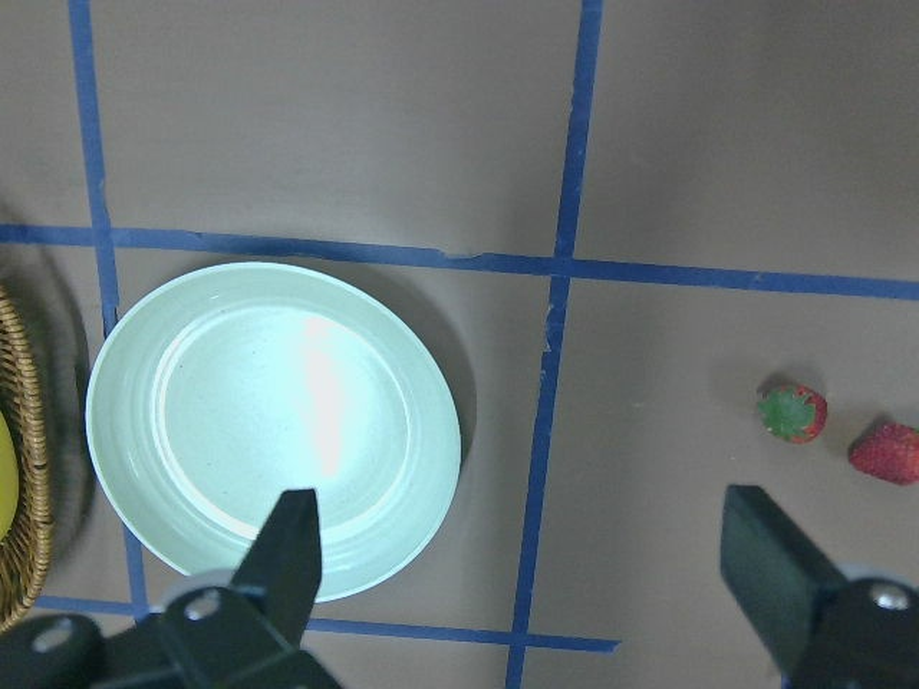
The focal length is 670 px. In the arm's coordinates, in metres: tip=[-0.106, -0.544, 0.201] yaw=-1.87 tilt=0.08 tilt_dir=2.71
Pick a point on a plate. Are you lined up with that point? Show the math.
Plate: pixel (253, 381)
Where the gripper would land: (505, 307)
Offset right in the image ≈ -0.136 m
Offset up in the image ≈ -0.038 m
Image right, in the arm's axes = (cos(yaw), sin(yaw)) = (cos(-1.87), sin(-1.87)) = (-0.295, -0.956)
Image up, in the arm's axes = (-sin(yaw), cos(yaw)) = (0.956, -0.295)
Move = offset right × image right + offset up × image up = -0.136 × (-0.295, -0.956) + (-0.038) × (0.956, -0.295) = (0.004, 0.141) m
New position = tip + move = (-0.106, -0.544) + (0.004, 0.141) = (-0.102, -0.403) m
Distance to move = √(0.004² + 0.141²) = 0.141 m
Lined up (within 0.02 m)? 0.141 ≥ 0.02, so no
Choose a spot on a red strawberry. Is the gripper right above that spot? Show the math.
Red strawberry: pixel (885, 455)
Where the gripper would land: (505, 307)
Offset right in the image ≈ 0.197 m
Offset up in the image ≈ -0.076 m
Image right, in the arm's axes = (cos(yaw), sin(yaw)) = (cos(-1.87), sin(-1.87)) = (-0.295, -0.956)
Image up, in the arm's axes = (-sin(yaw), cos(yaw)) = (0.956, -0.295)
Move = offset right × image right + offset up × image up = 0.197 × (-0.295, -0.956) + (-0.076) × (0.956, -0.295) = (-0.131, -0.166) m
New position = tip + move = (-0.106, -0.544) + (-0.131, -0.166) = (-0.237, -0.710) m
Distance to move = √((-0.131)² + (-0.166)²) = 0.211 m
Lined up (within 0.02 m)? 0.211 ≥ 0.02, so no
